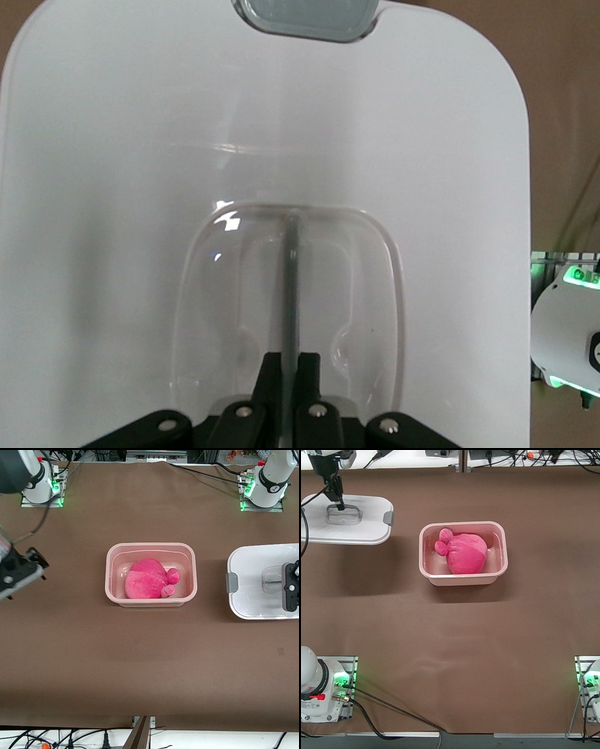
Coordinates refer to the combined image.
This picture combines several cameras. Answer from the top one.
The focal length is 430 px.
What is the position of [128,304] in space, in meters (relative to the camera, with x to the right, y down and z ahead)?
(-0.074, 0.035, 0.190)

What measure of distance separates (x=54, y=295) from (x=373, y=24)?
179 millimetres

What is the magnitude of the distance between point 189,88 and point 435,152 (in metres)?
0.12

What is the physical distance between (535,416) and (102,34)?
2.396ft

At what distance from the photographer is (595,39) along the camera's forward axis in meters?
0.61

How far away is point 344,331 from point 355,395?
0.096ft

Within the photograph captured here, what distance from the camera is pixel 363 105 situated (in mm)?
204

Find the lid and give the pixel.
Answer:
[125, 168]

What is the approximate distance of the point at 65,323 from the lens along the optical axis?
178mm

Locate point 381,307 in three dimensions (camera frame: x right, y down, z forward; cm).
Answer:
(4.0, 4.1, 20.9)

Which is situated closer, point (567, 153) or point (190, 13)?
point (190, 13)

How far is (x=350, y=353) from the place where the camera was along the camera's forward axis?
0.672ft

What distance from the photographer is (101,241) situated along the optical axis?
187mm

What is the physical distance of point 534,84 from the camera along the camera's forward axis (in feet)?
1.86

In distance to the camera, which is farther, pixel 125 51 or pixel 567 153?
pixel 567 153

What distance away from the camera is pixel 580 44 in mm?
598

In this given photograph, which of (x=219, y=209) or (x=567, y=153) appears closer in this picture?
(x=219, y=209)

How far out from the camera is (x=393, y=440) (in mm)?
103
